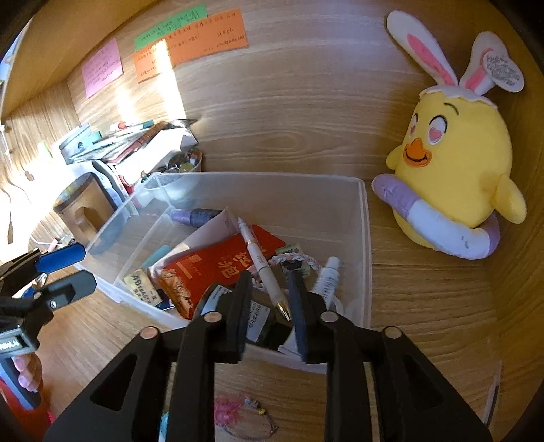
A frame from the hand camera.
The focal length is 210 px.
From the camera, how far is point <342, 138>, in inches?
around 10.6 in
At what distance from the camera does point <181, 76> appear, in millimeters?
around 244 mm
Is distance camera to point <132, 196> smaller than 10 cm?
no
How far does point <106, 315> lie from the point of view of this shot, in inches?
around 7.3 in
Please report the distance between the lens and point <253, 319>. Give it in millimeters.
around 132 mm
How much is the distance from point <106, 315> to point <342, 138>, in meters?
around 0.397 m
